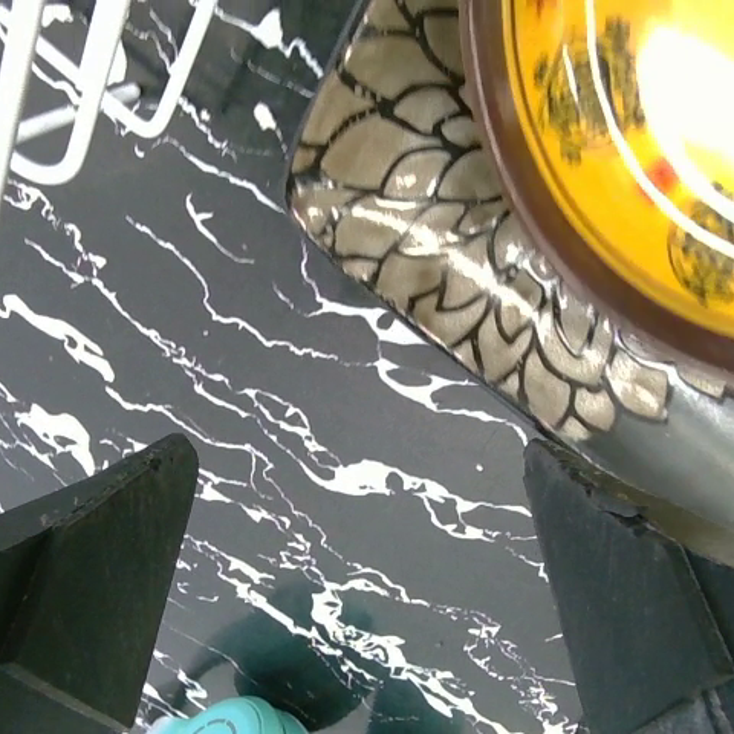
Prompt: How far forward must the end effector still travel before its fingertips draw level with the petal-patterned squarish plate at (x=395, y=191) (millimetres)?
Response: Approx. 40 mm

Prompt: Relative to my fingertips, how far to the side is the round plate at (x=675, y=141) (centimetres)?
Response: 6.2 cm to the right

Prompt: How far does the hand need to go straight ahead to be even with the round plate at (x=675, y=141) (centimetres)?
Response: Approx. 2.9 cm

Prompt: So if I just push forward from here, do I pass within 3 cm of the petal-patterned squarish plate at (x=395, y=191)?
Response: No

